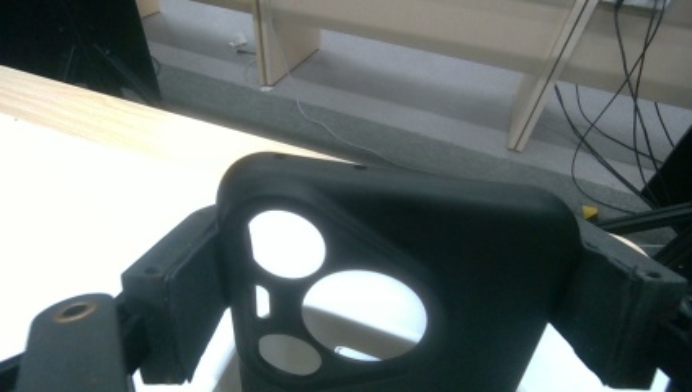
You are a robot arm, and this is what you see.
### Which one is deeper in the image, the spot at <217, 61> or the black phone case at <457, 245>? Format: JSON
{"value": "spot at <217, 61>"}

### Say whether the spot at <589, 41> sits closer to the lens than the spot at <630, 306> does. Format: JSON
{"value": false}

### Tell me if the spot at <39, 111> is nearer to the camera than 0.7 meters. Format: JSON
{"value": true}

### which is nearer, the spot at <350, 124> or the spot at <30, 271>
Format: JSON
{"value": "spot at <30, 271>"}

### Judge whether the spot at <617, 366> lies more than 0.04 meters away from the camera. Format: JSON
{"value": true}

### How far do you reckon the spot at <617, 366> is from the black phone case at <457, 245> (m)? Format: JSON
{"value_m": 0.04}

